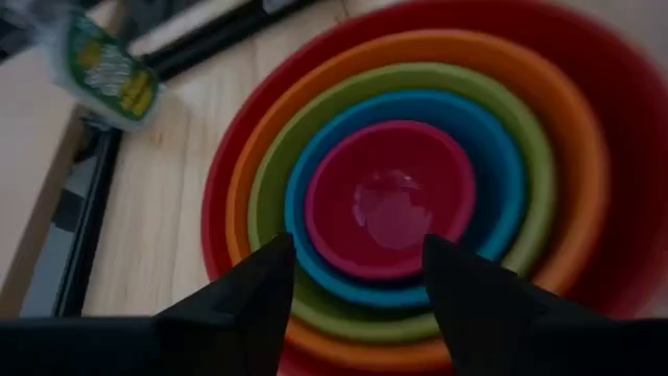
Q: depth from camera for the pink bowl near 391,198
a. 6.8 centimeters
b. 46.0 centimeters
c. 12.9 centimeters
d. 24.4 centimeters
A: d
Q: depth from camera for point 238,241
a. 40.7 centimeters
b. 21.7 centimeters
A: b
Q: depth from camera for point 446,193
a. 35.9 centimeters
b. 95.6 centimeters
c. 22.0 centimeters
d. 58.6 centimeters
A: c
Q: depth from camera for point 370,75
a. 53.4 centimeters
b. 24.6 centimeters
c. 11.3 centimeters
d. 115.8 centimeters
A: b
Q: depth from camera for point 382,18
a. 24.3 centimeters
b. 12.3 centimeters
c. 6.3 centimeters
d. 47.7 centimeters
A: a
